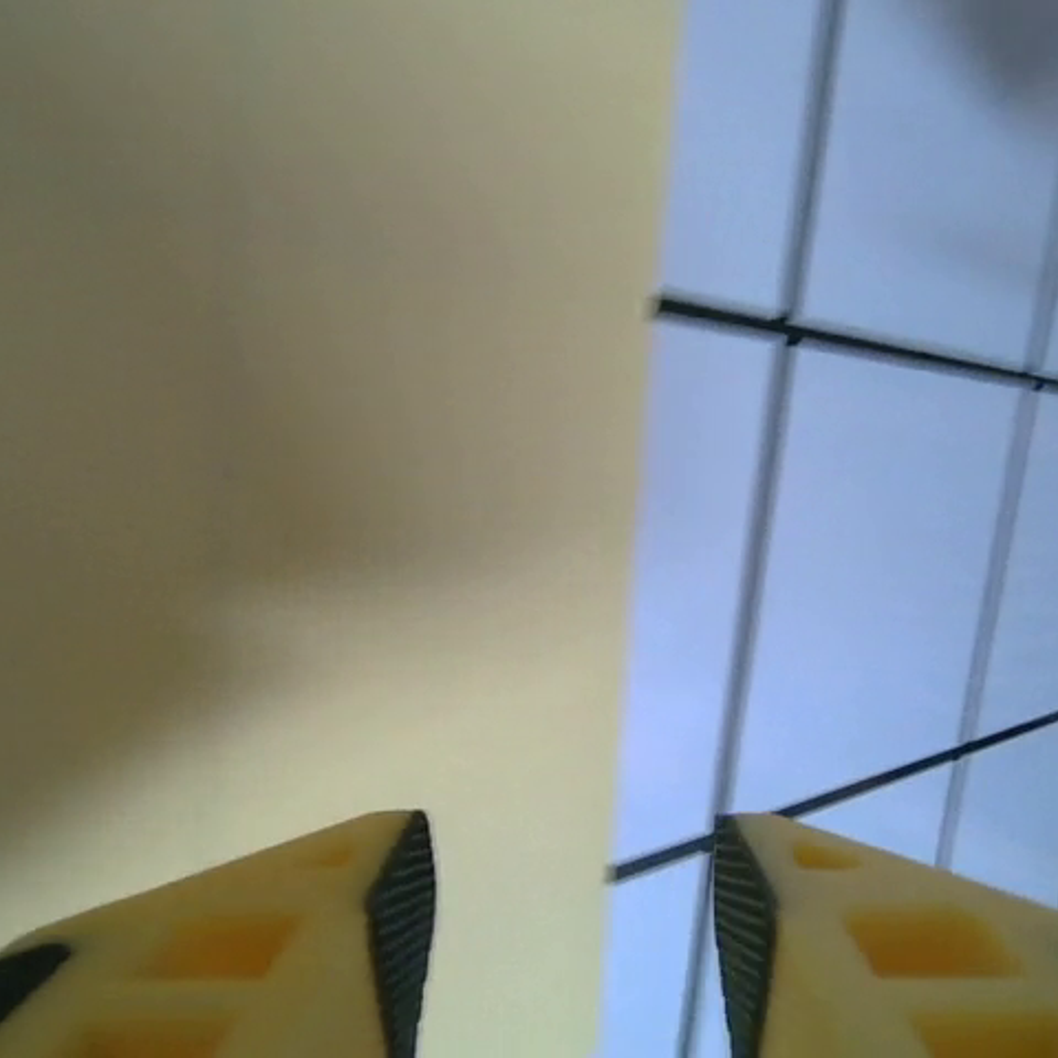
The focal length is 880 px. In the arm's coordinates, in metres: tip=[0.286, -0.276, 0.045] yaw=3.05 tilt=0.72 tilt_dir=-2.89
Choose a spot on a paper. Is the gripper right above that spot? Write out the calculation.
Paper: pixel (256, 441)
Where the gripper would land: (392, 724)
Gap right in the picture: about -0.017 m
Gap up in the picture: about 0.041 m
Picture right, in the arm's axes = (cos(yaw), sin(yaw)) = (cos(3.05), sin(3.05)) = (-0.996, 0.091)
Picture up, in the arm's axes = (-sin(yaw), cos(yaw)) = (-0.091, -0.996)
Move = gap right * picture right + gap up * picture up = -0.017 * (-0.996, 0.091) + 0.041 * (-0.091, -0.996) = (0.013, -0.042) m
New position = tip + move = (0.286, -0.276) + (0.013, -0.042) = (0.299, -0.318) m
Length of the move = sqrt(0.013^2 + (-0.042)^2) = 0.044 m
Lined up (within 0.02 m)? 0.044 >= 0.02, so no
